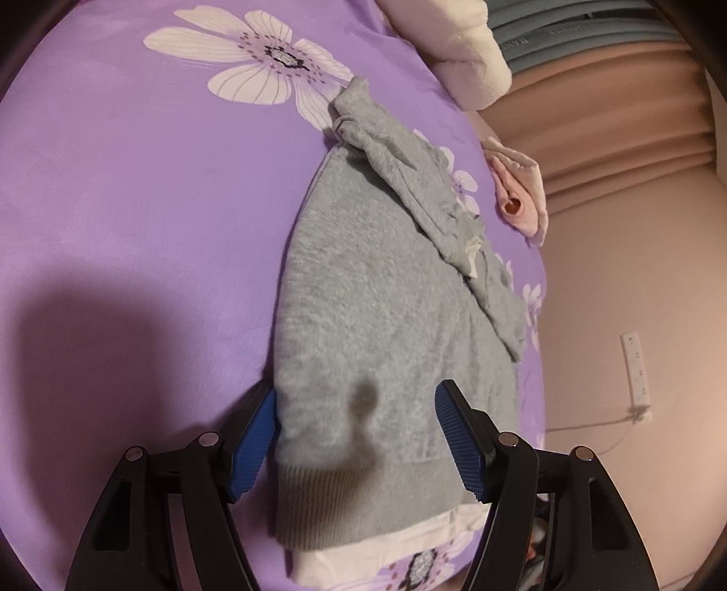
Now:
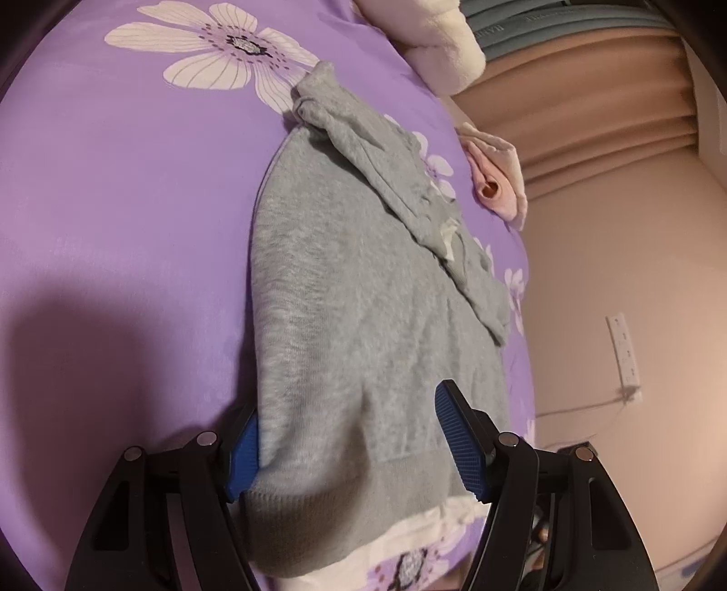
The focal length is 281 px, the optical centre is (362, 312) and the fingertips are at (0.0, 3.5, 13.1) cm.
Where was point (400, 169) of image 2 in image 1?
[430, 187]
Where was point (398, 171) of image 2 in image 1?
[428, 189]
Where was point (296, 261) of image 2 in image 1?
[332, 273]
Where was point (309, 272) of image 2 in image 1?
[342, 285]
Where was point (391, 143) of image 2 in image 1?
[421, 160]
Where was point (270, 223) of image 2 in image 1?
[311, 233]
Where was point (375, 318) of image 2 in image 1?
[406, 333]
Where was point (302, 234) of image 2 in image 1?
[336, 251]
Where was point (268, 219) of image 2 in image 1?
[310, 229]
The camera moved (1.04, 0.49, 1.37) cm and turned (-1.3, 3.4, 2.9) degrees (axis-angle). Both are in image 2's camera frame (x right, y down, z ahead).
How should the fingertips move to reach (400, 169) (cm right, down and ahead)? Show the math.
Match in image 1: (430, 187)
Lens distortion: too large to triangulate
Depth ≈ 26.7 cm
Right of the camera ≈ 4.0 cm
Down from the camera ≈ -15.0 cm
From the fingertips = (right, down, depth) − fingertips = (4.0, -15.0, 26.7) − (0.0, 3.5, 13.1) = (4.0, -18.5, 13.6) cm
Between the fingers? no
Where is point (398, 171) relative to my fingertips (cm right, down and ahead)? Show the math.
Match in image 1: (428, 189)
Lens distortion: too large to triangulate
Depth ≈ 26.1 cm
Right of the camera ≈ 3.7 cm
Down from the camera ≈ -14.5 cm
From the fingertips = (right, down, depth) − fingertips = (3.7, -14.5, 26.1) − (0.0, 3.5, 13.1) = (3.7, -18.0, 13.0) cm
Between the fingers? no
